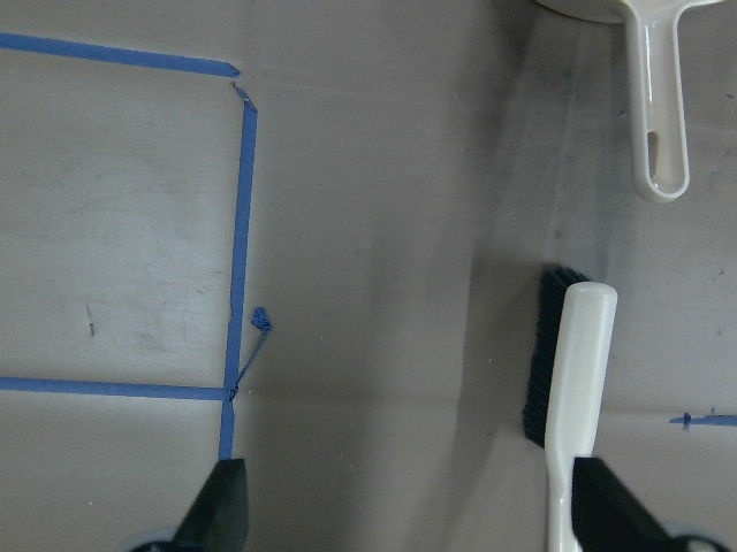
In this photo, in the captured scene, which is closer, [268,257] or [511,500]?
[268,257]

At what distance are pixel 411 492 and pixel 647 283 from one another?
10.27 inches

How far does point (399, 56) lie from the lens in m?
0.388

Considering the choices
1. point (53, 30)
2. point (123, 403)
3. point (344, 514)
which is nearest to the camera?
point (53, 30)

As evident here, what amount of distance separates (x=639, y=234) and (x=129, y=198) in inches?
15.51

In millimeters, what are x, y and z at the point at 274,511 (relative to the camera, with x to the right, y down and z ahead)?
(-79, 190, 429)

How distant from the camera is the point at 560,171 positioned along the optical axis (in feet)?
1.363

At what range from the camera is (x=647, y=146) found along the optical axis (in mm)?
324

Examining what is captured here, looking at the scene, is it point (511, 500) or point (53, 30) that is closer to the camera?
point (53, 30)

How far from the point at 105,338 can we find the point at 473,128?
12.43 inches

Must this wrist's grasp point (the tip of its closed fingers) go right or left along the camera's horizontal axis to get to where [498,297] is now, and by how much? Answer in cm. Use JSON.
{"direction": "right", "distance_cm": 8.8}

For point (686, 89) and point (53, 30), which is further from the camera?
point (686, 89)

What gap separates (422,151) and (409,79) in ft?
0.171

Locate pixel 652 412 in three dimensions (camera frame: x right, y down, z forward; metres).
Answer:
(0.240, 0.118, 0.457)

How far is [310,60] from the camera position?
1.248 feet

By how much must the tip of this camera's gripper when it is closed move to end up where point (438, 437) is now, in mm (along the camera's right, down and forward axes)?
(41, 75, 276)

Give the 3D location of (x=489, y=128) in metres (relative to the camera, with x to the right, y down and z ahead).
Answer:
(0.088, -0.112, 0.404)

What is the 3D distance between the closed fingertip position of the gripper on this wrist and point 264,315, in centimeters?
26.3

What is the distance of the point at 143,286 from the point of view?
0.390 metres

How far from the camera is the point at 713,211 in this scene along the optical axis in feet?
1.433

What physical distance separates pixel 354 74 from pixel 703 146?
28.6 centimetres

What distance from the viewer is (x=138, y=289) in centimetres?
39.0

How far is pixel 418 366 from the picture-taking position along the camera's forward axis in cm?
42.5

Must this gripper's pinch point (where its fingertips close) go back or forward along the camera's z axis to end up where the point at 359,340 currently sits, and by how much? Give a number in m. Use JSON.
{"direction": "forward", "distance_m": 0.256}

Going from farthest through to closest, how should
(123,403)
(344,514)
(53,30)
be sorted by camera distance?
(344,514), (123,403), (53,30)

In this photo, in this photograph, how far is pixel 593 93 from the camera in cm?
41.0

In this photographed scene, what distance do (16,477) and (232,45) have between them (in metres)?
0.358
